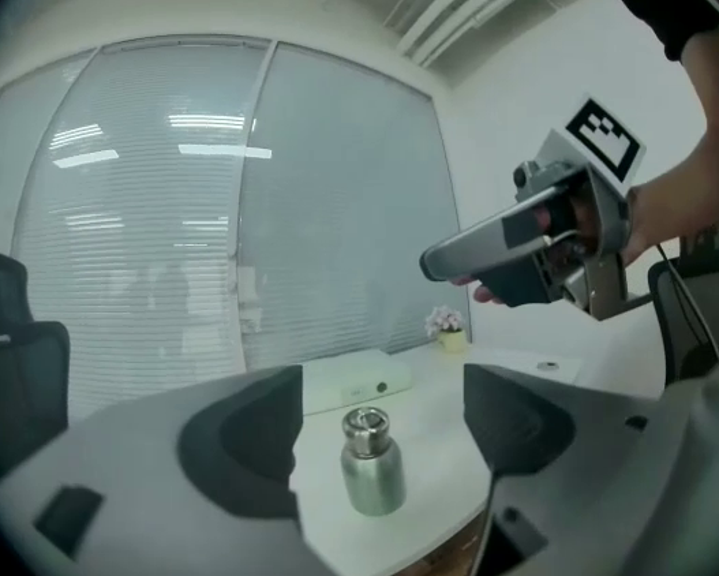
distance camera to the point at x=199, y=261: 54.1 centimeters.
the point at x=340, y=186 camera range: 72.7 centimeters.
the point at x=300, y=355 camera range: 65.7 centimeters.
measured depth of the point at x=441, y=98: 97.2 centimeters.
